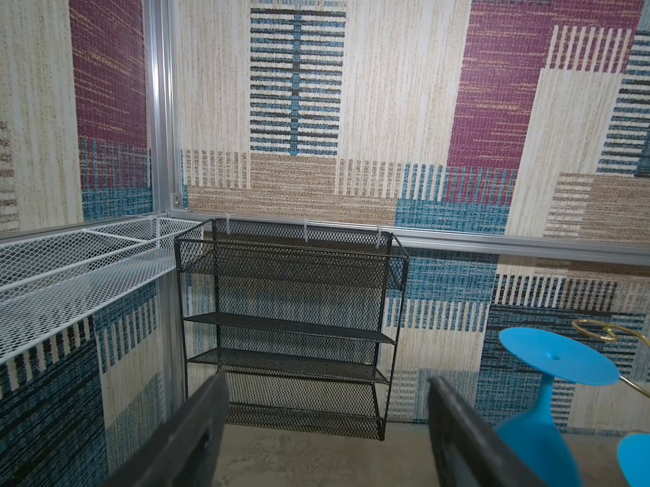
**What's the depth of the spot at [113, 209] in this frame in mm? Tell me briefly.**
Around 413 mm.

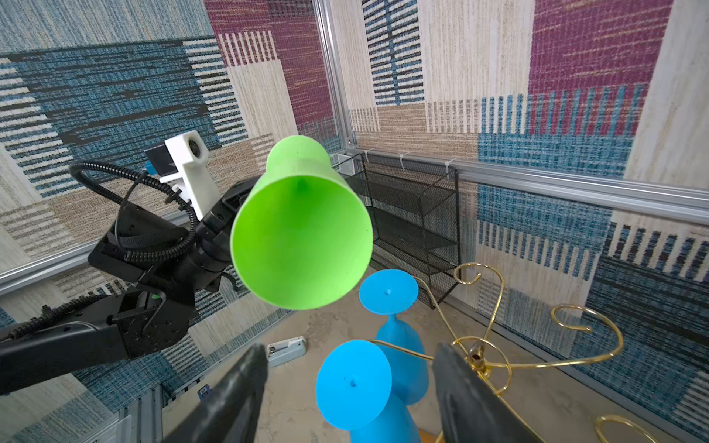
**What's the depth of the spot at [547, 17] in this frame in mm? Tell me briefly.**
Around 350 mm.

